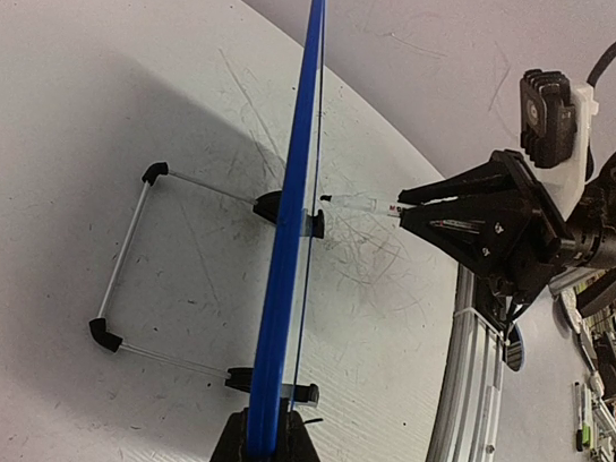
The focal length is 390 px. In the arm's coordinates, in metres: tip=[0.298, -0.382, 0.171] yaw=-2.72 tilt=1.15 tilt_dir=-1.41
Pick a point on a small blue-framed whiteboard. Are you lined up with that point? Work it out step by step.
Small blue-framed whiteboard: at (283, 309)
Spot straight below the gripper: (139, 443)
Error right in the image ≈ -0.015 m, after correcting for the viewing angle (in raw pixels, the point is right of the landing spot)
Error up in the image ≈ 0.019 m
Image right, in the arm's axes = (cos(yaw), sin(yaw)) = (cos(-2.72), sin(-2.72)) = (-0.912, -0.409)
Image up, in the arm's axes = (-sin(yaw), cos(yaw)) = (0.409, -0.912)
Move = error right · image right + error up · image up = -0.015 · (-0.912, -0.409) + 0.019 · (0.409, -0.912) = (0.021, -0.011) m
New position = tip + move = (0.298, -0.382) + (0.021, -0.011) = (0.319, -0.393) m
Distance to move = √(0.021² + (-0.011)²) = 0.024 m
Lined up (within 0.02 m)? 0.024 ≥ 0.02, so no
